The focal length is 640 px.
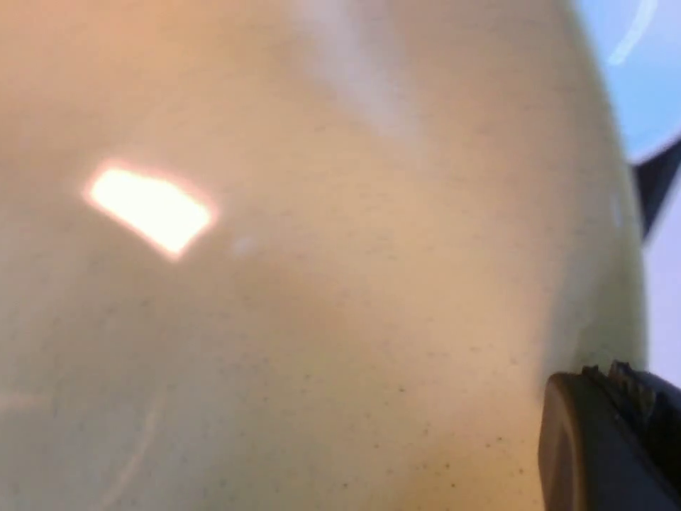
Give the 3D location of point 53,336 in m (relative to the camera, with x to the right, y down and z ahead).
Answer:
(-0.065, 0.018, 0.148)

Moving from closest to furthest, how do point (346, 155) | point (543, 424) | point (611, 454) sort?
point (611, 454) → point (543, 424) → point (346, 155)

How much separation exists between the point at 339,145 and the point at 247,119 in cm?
2.1

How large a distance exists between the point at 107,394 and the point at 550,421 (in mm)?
99

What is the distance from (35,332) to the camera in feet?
0.483

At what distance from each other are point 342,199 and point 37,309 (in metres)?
0.073

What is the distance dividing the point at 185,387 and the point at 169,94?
0.068 meters

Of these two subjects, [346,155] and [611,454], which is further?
[346,155]

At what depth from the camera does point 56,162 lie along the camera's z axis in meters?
0.145

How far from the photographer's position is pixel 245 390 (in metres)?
0.154

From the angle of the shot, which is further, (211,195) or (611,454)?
(211,195)

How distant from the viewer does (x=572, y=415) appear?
101 mm

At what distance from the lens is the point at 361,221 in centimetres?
14.1

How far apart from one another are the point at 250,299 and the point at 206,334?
1.4cm

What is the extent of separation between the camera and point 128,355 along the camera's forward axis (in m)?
0.153

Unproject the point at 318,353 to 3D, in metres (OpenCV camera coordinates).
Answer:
(-0.005, 0.023, 0.150)

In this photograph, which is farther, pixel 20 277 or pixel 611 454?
pixel 20 277

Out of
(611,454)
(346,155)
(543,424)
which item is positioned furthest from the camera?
(346,155)

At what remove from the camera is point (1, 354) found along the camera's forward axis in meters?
0.145

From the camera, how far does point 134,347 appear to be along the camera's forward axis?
0.153 meters

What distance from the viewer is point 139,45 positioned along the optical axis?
13.8 cm

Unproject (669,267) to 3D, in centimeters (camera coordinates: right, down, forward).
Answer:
(16.5, 0.6, 31.8)

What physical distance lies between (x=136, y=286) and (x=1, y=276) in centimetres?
2.8
